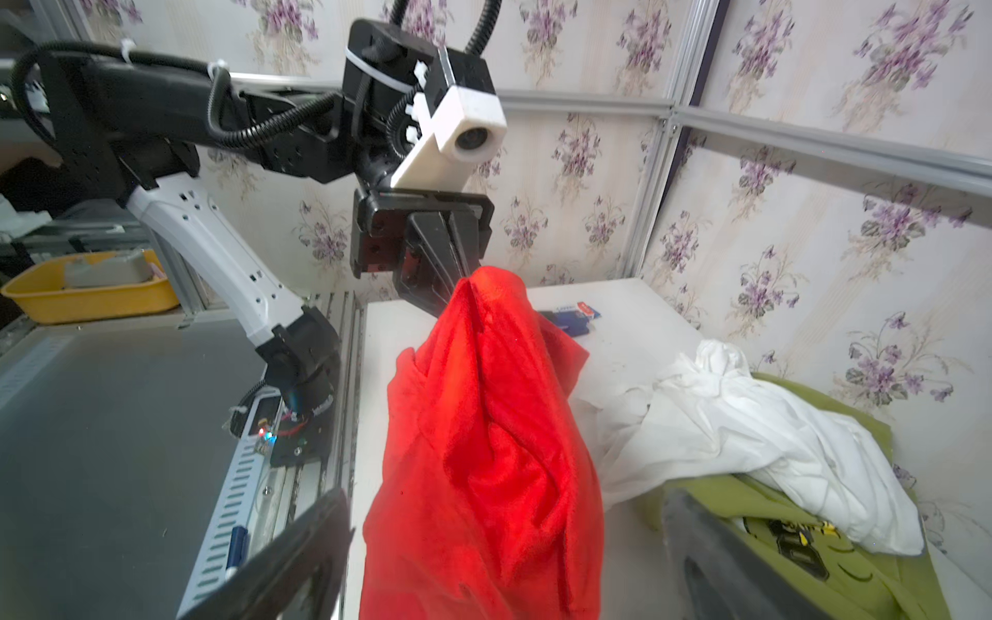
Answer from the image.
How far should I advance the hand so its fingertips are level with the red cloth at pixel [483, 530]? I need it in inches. 1.6
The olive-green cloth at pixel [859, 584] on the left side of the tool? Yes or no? No
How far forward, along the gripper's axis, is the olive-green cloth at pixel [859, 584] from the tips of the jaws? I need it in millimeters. 115
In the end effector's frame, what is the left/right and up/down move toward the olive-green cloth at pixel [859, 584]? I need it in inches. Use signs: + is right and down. [13.2, 10.9]
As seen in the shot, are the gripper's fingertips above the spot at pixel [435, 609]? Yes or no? Yes
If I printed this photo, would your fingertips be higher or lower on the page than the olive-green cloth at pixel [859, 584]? Higher
